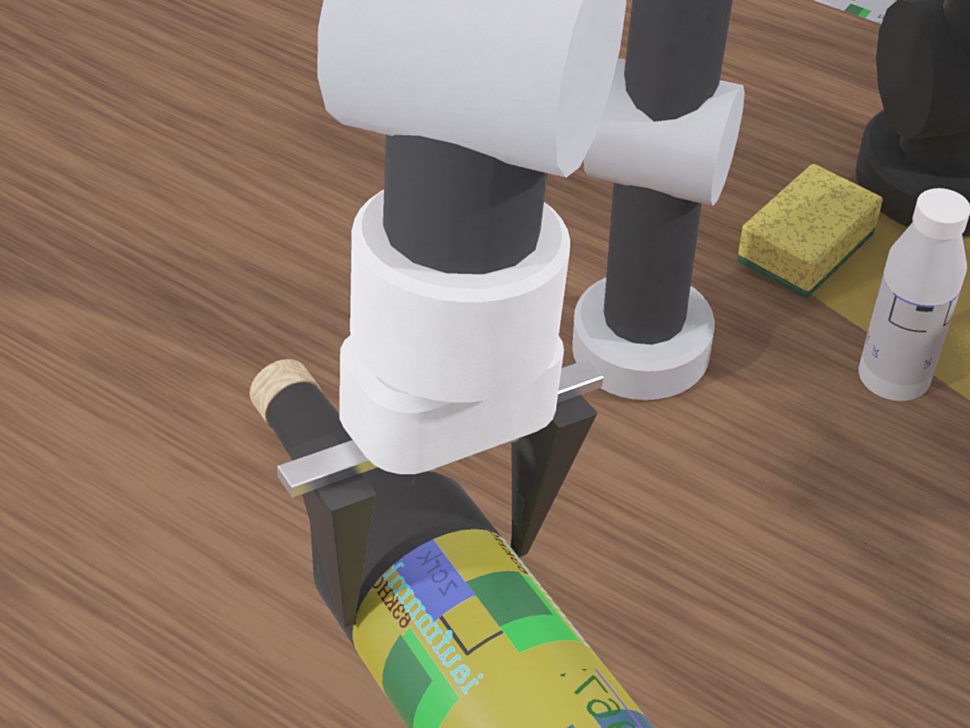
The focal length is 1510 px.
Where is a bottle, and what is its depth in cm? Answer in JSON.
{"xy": [917, 298], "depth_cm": 89.5}
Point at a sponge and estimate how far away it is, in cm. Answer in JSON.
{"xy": [809, 230], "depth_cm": 101.9}
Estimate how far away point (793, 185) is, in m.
1.050
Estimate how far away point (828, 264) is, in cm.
101.9
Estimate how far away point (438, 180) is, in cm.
46.2
